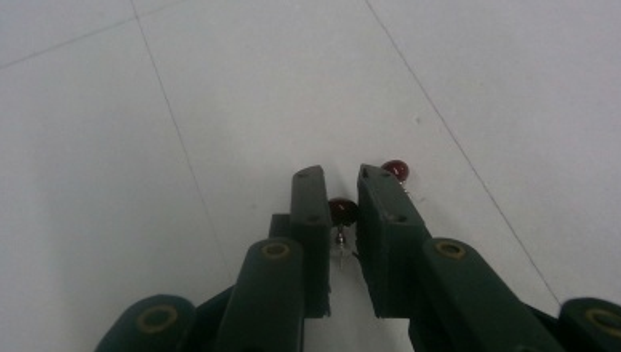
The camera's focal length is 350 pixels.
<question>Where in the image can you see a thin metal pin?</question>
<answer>(340, 213)</answer>
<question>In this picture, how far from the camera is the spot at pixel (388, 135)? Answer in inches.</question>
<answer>Along the camera's viewing axis, the spot at pixel (388, 135) is 5.0 inches out.</answer>
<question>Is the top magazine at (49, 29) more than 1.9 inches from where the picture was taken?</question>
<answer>I don't see any top magazine in this image.</answer>
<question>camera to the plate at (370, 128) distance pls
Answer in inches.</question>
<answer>I can't tell, because I don't see any plate.</answer>
